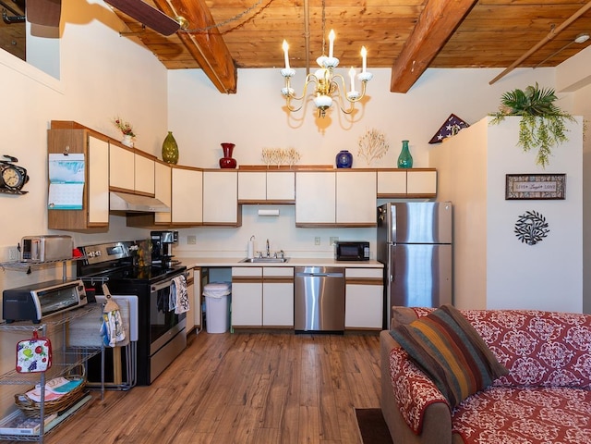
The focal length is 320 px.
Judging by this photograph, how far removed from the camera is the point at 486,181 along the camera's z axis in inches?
116

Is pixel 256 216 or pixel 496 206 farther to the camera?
pixel 256 216

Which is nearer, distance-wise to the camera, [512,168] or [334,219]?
[512,168]

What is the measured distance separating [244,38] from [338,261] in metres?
2.89

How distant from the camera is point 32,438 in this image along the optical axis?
202 centimetres

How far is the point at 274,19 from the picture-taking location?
3.33 m

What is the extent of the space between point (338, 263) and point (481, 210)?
1.71m

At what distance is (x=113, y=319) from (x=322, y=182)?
272cm

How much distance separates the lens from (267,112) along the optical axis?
453 centimetres

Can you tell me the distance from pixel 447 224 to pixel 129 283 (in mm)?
3264

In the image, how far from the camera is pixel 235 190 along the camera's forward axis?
4199 mm

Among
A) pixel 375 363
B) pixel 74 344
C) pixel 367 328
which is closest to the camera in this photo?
pixel 74 344

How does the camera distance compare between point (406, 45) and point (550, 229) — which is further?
point (406, 45)

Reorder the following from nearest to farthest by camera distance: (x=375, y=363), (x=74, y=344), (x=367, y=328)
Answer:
(x=74, y=344) → (x=375, y=363) → (x=367, y=328)

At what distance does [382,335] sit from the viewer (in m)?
2.27

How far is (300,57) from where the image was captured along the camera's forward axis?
13.4 feet

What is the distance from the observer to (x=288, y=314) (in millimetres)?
3945

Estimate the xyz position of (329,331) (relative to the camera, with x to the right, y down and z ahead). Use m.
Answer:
(0.42, 1.35, 4.00)

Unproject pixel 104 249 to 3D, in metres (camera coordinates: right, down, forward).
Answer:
(-1.79, 0.26, 3.04)

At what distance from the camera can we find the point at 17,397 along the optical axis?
2137mm

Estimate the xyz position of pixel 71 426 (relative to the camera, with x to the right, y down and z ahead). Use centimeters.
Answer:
(-152, 139, 220)

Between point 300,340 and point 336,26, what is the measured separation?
3491mm

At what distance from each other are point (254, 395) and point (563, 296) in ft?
9.36
